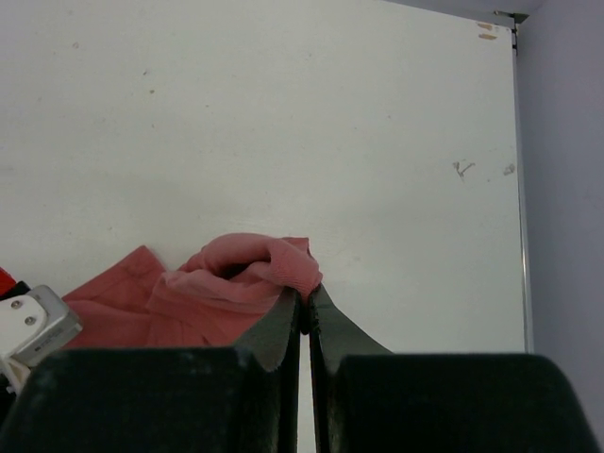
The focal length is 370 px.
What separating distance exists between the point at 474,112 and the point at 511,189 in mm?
129

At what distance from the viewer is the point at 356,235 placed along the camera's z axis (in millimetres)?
491

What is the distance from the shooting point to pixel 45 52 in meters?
0.454

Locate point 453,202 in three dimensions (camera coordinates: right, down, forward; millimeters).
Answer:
(205, -43, 527)

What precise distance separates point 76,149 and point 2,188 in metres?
0.090

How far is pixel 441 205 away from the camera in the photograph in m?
0.523

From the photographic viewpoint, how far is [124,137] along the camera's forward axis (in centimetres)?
45.5

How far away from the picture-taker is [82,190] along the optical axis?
436 mm

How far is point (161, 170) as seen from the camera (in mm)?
458

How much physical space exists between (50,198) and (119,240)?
3.62 inches

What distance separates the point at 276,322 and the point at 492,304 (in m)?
0.497

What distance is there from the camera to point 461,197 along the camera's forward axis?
531 mm

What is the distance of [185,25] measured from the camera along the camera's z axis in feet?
1.623

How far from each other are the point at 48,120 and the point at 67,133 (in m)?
0.027

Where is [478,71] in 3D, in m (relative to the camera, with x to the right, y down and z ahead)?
(0.264, -0.252, 0.574)

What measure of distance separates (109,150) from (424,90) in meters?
0.440

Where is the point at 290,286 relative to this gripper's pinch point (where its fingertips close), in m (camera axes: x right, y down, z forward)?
(-0.006, 0.002, -0.015)

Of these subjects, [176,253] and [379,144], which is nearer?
[176,253]

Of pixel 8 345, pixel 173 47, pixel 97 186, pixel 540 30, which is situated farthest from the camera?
pixel 540 30

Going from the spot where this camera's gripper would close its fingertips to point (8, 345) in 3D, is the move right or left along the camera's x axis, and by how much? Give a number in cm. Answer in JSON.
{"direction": "left", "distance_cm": 19.5}

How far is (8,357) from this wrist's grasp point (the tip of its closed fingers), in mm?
223

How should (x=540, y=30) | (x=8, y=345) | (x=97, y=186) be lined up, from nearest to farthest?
(x=8, y=345)
(x=97, y=186)
(x=540, y=30)

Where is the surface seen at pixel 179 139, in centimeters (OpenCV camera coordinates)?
(-16.4, -11.8, 46.8)

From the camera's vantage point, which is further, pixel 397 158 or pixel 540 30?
pixel 540 30

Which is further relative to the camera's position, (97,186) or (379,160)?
(379,160)

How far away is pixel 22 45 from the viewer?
45.0 centimetres

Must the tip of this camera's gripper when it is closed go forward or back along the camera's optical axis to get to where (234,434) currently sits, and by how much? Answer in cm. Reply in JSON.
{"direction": "back", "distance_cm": 11.7}
